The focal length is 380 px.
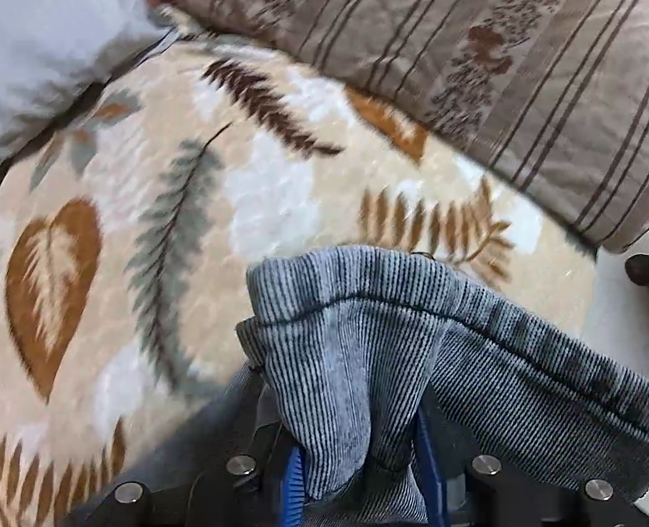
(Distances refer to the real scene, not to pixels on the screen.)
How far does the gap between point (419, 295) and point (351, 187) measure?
0.244 metres

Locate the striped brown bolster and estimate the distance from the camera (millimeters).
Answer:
(474,45), 328 millimeters

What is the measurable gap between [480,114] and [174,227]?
0.310 metres

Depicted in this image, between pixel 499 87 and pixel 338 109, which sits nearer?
pixel 499 87

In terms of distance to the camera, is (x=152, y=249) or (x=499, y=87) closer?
(x=152, y=249)

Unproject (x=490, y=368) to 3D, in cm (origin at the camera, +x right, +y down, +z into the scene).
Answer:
(4.6, 2.9, 9.5)

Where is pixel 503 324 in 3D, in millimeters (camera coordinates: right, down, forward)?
(49, 16, 96)

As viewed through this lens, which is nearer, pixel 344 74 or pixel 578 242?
pixel 578 242

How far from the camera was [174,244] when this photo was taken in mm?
288

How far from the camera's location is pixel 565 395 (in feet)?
0.284

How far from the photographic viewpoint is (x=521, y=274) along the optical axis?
0.301 m

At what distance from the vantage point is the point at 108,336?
245 mm

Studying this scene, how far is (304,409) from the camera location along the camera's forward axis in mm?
86

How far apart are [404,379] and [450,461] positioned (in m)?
0.029

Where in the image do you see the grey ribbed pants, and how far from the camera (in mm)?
[356,347], 96 mm

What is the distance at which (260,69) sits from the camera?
1.339ft

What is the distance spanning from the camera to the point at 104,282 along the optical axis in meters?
0.265

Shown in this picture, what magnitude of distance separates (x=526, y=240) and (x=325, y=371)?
0.302 m

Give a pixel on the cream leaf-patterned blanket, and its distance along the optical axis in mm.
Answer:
(104, 236), 285 mm

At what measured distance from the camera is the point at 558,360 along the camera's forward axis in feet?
0.290
